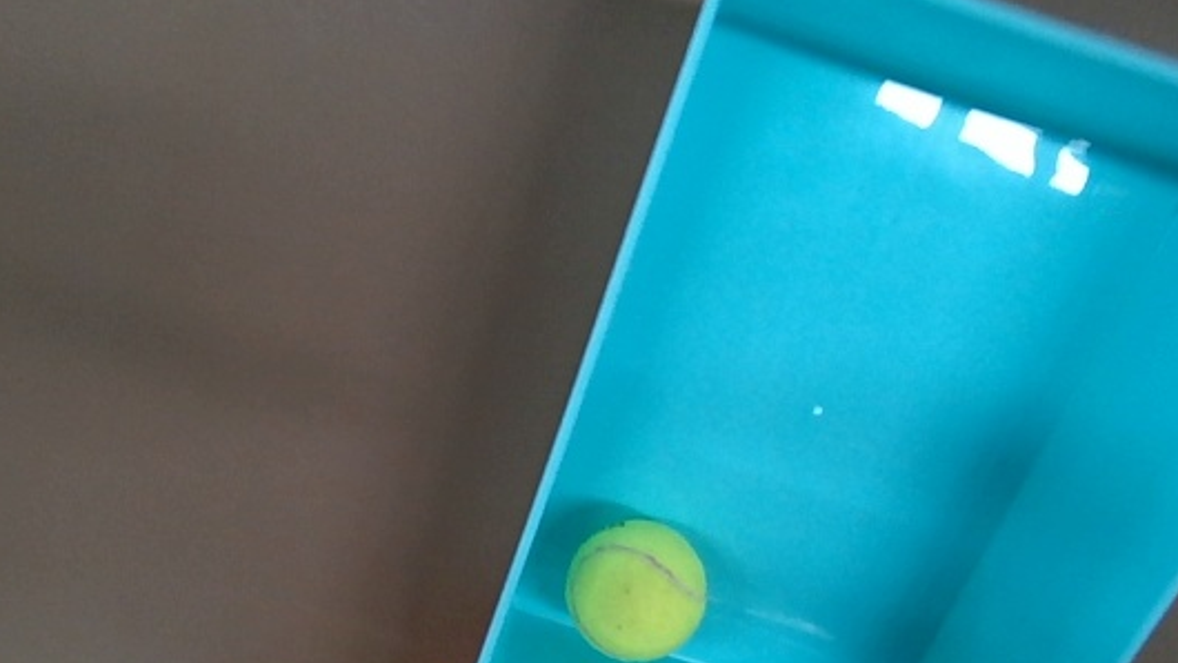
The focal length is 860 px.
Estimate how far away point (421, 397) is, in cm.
40.5
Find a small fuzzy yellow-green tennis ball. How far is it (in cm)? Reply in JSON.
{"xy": [634, 575], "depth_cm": 36.9}
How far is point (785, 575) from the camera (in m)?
0.422
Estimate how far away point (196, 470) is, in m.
0.428
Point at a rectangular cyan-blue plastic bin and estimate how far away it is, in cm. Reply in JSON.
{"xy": [901, 363], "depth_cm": 38.1}
